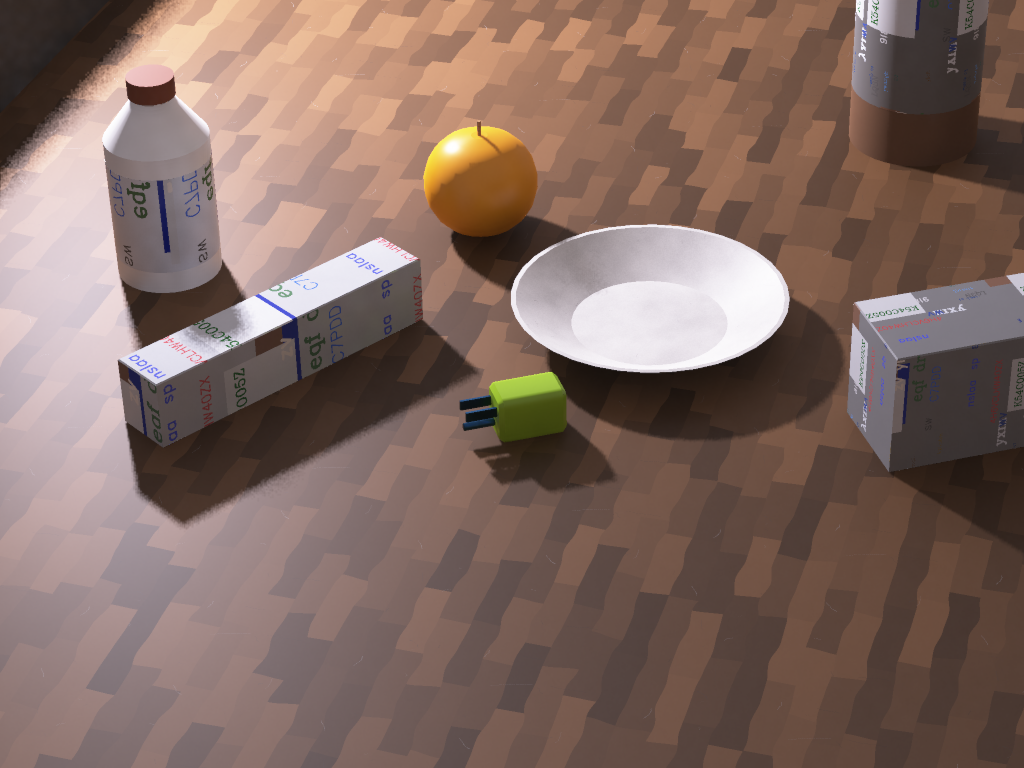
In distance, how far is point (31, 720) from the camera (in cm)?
132.6

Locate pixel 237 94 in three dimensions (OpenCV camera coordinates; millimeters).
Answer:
(-198, -209, 1888)

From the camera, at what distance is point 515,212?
1.69 m

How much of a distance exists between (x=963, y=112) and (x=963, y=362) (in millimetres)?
358

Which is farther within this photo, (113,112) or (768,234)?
(113,112)

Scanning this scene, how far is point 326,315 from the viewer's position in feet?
5.15

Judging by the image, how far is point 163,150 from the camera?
161.2 centimetres

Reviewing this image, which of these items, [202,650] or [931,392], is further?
[931,392]

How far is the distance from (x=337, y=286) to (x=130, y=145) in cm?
16.0

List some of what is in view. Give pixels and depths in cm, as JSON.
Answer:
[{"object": "charger", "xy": [520, 408], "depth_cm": 150.5}, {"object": "plate", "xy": [650, 298], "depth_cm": 163.9}]

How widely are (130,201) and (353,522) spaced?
29.8cm

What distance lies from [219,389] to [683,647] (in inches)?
13.36

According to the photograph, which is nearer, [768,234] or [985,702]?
[985,702]

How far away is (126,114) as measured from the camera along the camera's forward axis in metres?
1.62

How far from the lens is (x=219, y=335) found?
1.54 metres

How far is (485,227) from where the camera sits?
168.6 centimetres

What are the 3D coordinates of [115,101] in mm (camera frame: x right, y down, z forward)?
(-286, -203, 1883)

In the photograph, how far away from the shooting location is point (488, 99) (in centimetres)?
187.4
